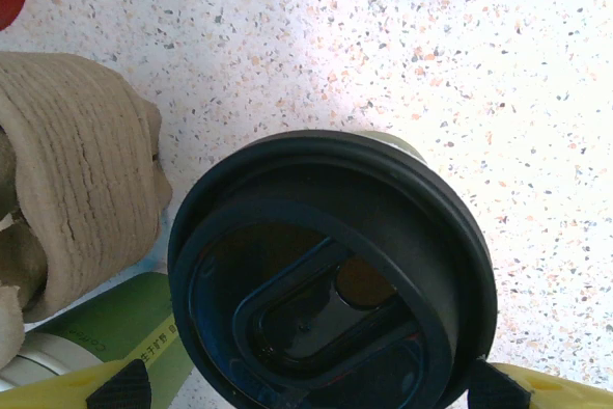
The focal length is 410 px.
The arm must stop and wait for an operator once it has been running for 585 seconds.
Query: Please report the up or down distance, in the wrist camera image, between the gripper's pointing line and the black-lidded yellow-green paper coffee cup at (328, 329).
Result: Up by 0.2 inches.
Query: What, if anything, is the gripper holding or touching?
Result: A cup with a black lid is between the gripper's fingers, though it isn't clear whether they are touching it.
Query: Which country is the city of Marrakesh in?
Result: Marrakesh is in Morocco.
Query: Distance from the jaw tips to the black-lidded yellow-green paper coffee cup at (328, 329) along the approach axis?
Result: 0.5 inches.
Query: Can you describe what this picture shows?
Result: A top-down view shows a black-lidded cup between yellow gripper fingers with black tips, on a pale speckled surface with a folded beige cloth-like item, a green cylindrical object and part of something red nearby.
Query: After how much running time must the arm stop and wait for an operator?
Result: 585 seconds
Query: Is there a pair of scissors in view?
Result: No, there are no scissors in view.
